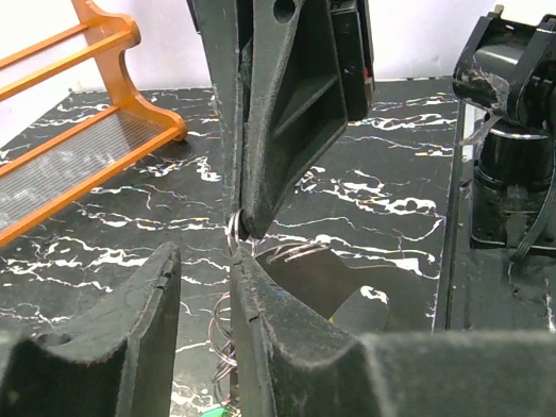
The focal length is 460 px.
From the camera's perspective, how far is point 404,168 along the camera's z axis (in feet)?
1.674

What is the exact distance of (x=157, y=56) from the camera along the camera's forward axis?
81.4 centimetres

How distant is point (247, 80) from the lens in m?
0.168

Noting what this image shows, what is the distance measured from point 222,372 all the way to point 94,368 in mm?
323

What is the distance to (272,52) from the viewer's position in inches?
6.43

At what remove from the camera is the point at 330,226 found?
0.457 meters

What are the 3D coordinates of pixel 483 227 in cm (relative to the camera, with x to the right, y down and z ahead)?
(17.3, 1.6, 42.1)

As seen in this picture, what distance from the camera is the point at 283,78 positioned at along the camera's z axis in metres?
0.175

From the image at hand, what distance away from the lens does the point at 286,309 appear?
0.093m

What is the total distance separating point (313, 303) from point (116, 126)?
1.475ft

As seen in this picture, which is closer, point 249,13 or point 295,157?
point 249,13

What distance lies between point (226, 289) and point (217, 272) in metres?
0.023

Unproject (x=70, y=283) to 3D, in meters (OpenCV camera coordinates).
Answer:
(-0.211, 0.077, 0.446)

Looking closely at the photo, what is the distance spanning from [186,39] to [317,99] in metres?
0.660

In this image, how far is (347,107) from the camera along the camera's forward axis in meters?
0.211

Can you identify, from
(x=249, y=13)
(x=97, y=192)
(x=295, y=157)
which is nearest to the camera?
(x=249, y=13)

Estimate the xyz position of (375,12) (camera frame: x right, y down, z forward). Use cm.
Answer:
(13.8, -28.0, 67.4)

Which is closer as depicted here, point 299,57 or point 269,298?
point 269,298

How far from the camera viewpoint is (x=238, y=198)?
6.43 inches

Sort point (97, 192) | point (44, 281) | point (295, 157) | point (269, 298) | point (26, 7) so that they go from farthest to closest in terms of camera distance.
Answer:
point (26, 7) → point (97, 192) → point (44, 281) → point (295, 157) → point (269, 298)

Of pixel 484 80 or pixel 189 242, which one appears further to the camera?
pixel 189 242

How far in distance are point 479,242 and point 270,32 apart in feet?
1.021

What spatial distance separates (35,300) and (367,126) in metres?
0.431
